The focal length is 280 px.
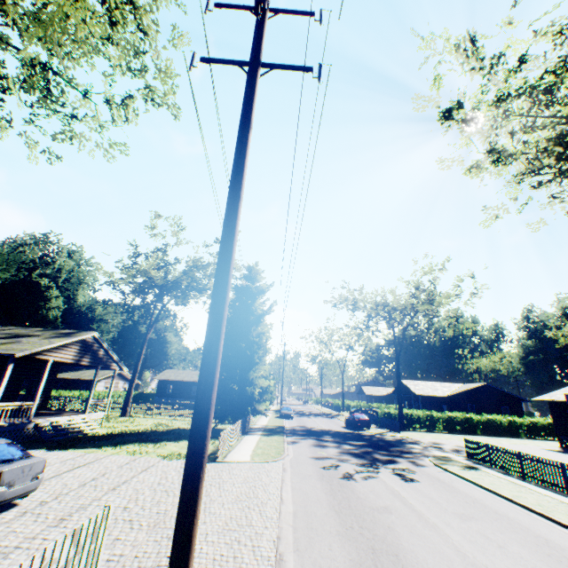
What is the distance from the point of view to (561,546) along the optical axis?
7801mm

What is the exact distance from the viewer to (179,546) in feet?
8.16

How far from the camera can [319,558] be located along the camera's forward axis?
21.0 feet

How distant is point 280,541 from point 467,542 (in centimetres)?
509

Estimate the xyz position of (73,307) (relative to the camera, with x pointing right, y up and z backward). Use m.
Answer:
(-34.88, -3.89, -47.00)

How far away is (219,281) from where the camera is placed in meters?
3.38

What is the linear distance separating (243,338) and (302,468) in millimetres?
14903

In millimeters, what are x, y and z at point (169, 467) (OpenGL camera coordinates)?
(-5188, -8273, -12820)

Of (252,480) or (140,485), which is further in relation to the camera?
(252,480)

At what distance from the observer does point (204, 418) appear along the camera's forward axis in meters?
2.86

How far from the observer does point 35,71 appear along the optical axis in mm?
12969

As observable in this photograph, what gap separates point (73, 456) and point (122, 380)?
49.8 m

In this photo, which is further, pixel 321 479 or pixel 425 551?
pixel 321 479

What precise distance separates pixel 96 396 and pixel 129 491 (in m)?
43.3

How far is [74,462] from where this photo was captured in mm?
12539

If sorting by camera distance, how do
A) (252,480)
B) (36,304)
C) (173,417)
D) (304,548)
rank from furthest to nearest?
(36,304) → (173,417) → (252,480) → (304,548)

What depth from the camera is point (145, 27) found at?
10773mm

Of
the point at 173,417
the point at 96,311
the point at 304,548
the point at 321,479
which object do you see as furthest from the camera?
the point at 96,311

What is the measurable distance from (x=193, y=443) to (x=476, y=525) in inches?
424

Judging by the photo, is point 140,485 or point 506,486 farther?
point 506,486

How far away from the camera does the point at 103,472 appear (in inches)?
452

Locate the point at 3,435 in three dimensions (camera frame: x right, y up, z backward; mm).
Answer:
(-14604, -7867, -14766)

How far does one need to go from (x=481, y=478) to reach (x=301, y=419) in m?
29.9
